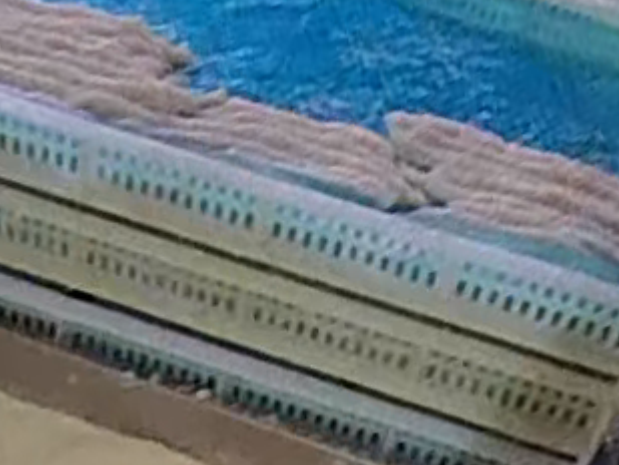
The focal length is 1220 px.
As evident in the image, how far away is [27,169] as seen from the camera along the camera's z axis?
0.66 m

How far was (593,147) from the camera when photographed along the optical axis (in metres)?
0.81

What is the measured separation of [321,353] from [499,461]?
4.54 inches

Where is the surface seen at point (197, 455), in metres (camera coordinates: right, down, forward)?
(-0.065, 0.130, 0.706)

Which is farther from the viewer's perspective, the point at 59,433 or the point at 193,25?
the point at 193,25

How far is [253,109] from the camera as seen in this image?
2.415ft

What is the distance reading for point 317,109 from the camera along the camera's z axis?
30.02 inches

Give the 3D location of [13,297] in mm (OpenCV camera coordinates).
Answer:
(-174, 38, 704)

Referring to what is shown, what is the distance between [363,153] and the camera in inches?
28.21

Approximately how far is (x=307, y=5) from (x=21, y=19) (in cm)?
22.5

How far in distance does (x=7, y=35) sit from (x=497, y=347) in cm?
35.0

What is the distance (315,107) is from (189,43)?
10.0cm

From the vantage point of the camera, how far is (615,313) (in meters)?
0.62

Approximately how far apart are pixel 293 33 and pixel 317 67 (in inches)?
1.95

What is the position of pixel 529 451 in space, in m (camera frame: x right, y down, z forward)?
(0.120, 0.120, 0.672)

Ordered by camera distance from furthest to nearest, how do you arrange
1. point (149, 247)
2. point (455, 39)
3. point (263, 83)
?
point (455, 39)
point (263, 83)
point (149, 247)

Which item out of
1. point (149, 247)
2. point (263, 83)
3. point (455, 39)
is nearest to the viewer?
point (149, 247)

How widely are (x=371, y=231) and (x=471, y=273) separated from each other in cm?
5.5

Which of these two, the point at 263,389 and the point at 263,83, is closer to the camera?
the point at 263,389

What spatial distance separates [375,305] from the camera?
649 mm

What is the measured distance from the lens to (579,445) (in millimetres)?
660

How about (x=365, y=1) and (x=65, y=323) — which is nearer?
(x=65, y=323)

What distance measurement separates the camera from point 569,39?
0.91 m
